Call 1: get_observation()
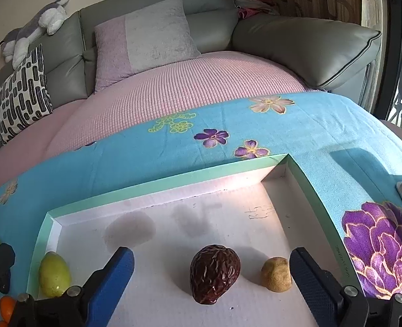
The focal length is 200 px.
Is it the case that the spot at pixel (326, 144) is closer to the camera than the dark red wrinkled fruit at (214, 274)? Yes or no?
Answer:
No
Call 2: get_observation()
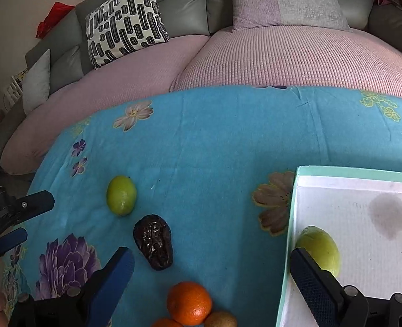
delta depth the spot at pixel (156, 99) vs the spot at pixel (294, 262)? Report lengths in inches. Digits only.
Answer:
10.6
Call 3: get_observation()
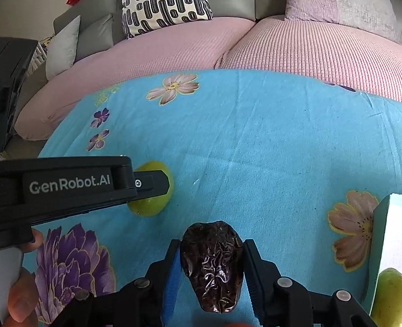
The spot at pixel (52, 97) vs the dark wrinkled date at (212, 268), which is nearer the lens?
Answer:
dark wrinkled date at (212, 268)
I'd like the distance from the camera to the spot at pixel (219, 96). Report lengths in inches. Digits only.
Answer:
10.0
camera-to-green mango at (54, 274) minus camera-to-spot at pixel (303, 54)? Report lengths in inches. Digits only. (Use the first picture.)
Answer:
-11.2
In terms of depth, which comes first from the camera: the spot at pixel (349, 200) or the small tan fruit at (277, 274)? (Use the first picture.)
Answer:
small tan fruit at (277, 274)
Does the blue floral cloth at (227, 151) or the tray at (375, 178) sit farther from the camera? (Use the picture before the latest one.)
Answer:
blue floral cloth
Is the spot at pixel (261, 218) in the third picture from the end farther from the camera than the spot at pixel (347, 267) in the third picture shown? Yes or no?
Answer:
Yes
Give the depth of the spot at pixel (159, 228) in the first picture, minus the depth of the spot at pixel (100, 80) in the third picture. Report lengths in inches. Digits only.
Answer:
-12.6
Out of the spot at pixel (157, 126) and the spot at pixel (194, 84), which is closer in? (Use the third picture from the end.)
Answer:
spot at pixel (157, 126)
